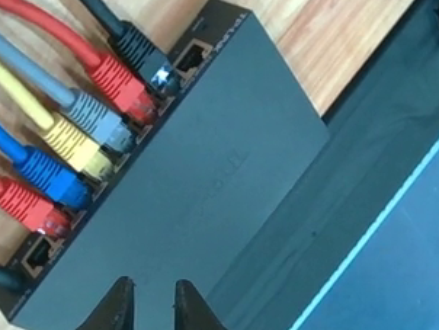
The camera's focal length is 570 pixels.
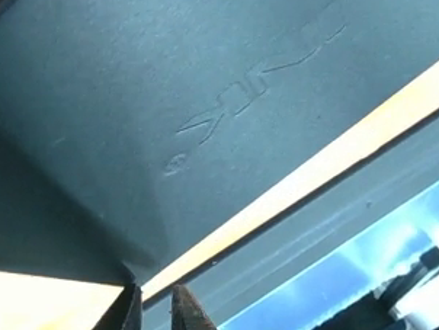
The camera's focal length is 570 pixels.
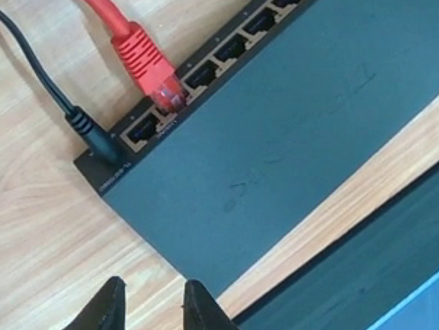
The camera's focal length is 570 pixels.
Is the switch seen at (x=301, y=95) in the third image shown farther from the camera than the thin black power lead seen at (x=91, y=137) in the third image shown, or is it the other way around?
The switch.
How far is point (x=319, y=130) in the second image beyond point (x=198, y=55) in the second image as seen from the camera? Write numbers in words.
Five centimetres.
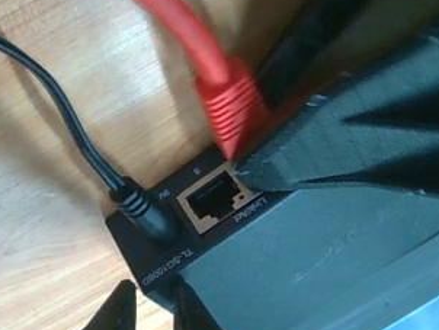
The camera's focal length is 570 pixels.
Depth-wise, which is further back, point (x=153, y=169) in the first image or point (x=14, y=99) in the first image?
Point (x=153, y=169) in the first image.
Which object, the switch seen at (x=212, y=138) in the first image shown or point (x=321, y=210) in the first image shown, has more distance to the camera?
Point (x=321, y=210) in the first image shown.
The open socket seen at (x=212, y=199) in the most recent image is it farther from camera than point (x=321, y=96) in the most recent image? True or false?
True.
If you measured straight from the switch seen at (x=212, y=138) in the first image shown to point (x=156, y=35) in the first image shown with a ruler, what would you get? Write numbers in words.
Five centimetres.
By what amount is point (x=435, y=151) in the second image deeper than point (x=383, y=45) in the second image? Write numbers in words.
Twenty-one centimetres.
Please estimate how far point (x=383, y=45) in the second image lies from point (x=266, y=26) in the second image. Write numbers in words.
Four centimetres.
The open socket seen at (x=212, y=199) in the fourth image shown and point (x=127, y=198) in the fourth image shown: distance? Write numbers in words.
Three centimetres.
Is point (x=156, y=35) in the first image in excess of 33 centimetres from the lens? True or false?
False.
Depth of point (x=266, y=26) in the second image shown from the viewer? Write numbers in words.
Nine centimetres.
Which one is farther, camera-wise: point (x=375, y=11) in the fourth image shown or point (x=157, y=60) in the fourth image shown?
Point (x=157, y=60) in the fourth image shown.
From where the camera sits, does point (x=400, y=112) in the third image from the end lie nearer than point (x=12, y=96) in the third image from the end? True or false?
False.
